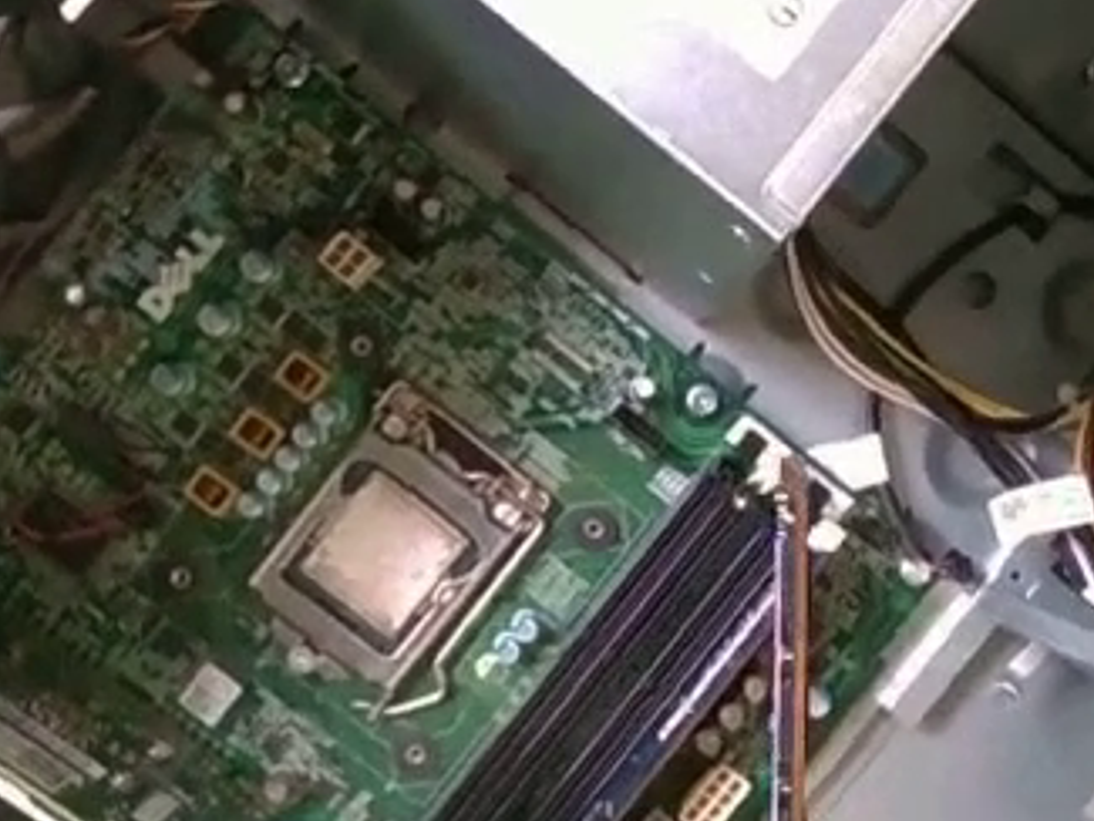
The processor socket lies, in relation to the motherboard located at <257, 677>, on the right side of it in the image.
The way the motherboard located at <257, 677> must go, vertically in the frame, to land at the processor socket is up.
